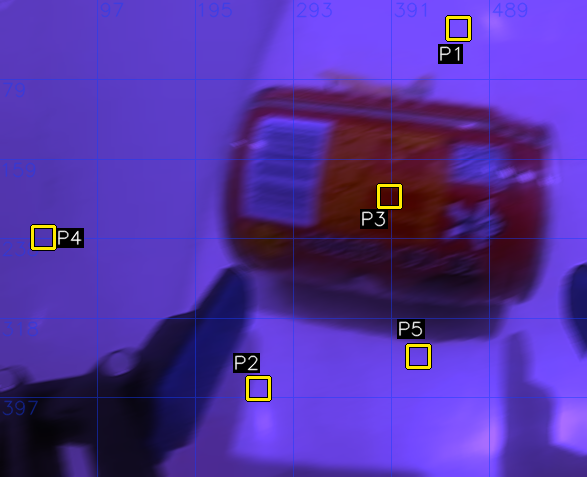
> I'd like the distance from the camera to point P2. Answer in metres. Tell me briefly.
The depth is 0.155 meters.
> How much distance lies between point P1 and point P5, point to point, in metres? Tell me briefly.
Around 0.195 meters, point to point.
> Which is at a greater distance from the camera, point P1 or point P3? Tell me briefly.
It's point P1.
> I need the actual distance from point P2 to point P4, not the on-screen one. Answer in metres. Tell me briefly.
Close to 0.092 meters.
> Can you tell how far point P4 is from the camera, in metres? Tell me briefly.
I'd say 0.145 meters.
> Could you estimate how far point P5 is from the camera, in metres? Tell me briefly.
0.146 meters.
